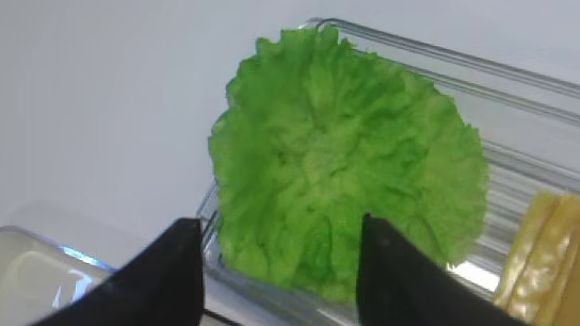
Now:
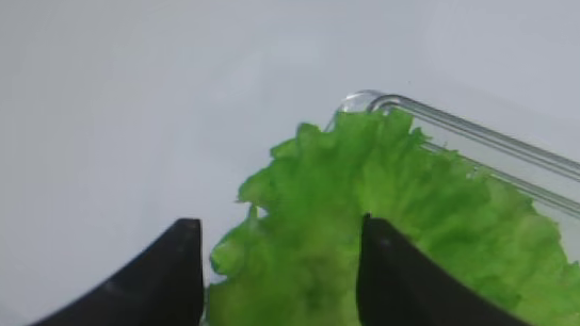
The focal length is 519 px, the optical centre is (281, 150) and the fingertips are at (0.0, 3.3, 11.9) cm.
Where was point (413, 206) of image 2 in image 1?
[348, 94]
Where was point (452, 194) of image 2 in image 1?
[376, 84]
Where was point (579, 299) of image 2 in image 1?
[469, 149]
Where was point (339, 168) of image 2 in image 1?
[290, 69]
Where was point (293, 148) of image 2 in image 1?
[258, 57]
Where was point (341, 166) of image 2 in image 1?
[291, 67]
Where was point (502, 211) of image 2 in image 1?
[414, 94]
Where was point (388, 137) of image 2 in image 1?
[323, 46]
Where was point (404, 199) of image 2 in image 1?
[341, 90]
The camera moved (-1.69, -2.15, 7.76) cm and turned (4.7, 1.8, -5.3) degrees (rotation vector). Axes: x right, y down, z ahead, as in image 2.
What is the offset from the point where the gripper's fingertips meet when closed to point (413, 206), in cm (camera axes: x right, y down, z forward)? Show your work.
Match in image 1: (348, 94)
Lens distortion: small
Corrected for the turn = (348, 94) rotated by (-4.7, -1.8, 5.3) degrees = (334, 142)
Shift in x = 334 - 413 = -79 px
Pixels from centre = 334 - 281 = 53 px
Depth = (focal length * move right - pixels from centre * move ahead) / shift = (519 * (-1.69) - 53 * 7.76) / (-79) = (-877.11 - 411.28) / (-79) = -1288.39 / (-79) = 16.3 cm
Right of the camera = (x - centre x) * depth / focal length = (413 - 281) * 16.3 / 519 = 4.1 cm
Down from the camera = (y - centre y) * depth / focal length = (206 - 150) * 16.3 / 519 = 1.8 cm
Offset = (right, down, depth) - fingertips = (4.1, 1.8, 16.3) - (0.0, 3.3, 11.9) = (4.1, -1.5, 4.4) cm
Between the fingers? no
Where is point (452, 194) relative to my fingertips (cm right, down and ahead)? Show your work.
Match in image 1: (376, 84)
Lens distortion: small
Corrected for the turn = (376, 84) rotated by (-4.7, -1.8, 5.3) degrees = (362, 135)
Shift in x = 362 - 452 = -90 px
Pixels from centre = 362 - 281 = 81 px
Depth = (focal length * move right - pixels from centre * move ahead) / shift = (519 * (-1.69) - 81 * 7.76) / (-90) = (-877.11 - 628.56) / (-90) = -1505.67 / (-90) = 16.7 cm
Right of the camera = (x - centre x) * depth / focal length = (452 - 281) * 16.7 / 519 = 5.5 cm
Down from the camera = (y - centre y) * depth / focal length = (194 - 150) * 16.7 / 519 = 1.4 cm
Offset = (right, down, depth) - fingertips = (5.5, 1.4, 16.7) - (0.0, 3.3, 11.9) = (5.5, -1.9, 4.8) cm
Between the fingers? no
